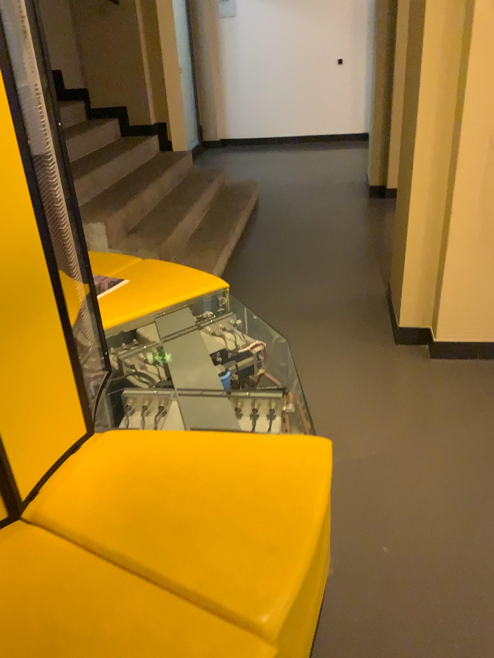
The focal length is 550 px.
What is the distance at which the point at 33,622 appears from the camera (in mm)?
906

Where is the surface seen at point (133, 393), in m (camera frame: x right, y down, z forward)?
(-0.33, 0.21, 1.60)

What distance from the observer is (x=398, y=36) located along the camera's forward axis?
4297mm

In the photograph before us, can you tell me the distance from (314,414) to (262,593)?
1289mm

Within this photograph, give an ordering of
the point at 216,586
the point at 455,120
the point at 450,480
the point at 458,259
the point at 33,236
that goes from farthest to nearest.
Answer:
the point at 458,259 → the point at 455,120 → the point at 450,480 → the point at 33,236 → the point at 216,586

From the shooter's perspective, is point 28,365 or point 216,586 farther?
point 28,365

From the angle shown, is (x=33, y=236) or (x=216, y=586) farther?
(x=33, y=236)

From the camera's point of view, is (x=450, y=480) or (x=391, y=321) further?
(x=391, y=321)

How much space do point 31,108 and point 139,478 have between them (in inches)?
31.8

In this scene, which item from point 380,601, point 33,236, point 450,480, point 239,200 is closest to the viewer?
point 33,236

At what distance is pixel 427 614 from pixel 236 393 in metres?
0.75

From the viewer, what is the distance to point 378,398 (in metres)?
2.25

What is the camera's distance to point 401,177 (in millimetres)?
2373

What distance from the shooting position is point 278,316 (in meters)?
2.97

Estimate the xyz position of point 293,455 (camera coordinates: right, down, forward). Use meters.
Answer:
(0.11, 0.30, 1.23)

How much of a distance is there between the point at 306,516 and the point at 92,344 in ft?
2.46

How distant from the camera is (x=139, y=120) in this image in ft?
16.0

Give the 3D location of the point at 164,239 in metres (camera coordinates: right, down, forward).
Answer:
(-0.52, -0.53, 3.53)

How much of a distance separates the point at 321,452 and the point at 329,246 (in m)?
2.77

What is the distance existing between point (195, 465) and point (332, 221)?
3397 mm

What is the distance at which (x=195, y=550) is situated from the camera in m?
1.02

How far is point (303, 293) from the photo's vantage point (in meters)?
3.20

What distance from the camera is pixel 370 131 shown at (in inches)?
191
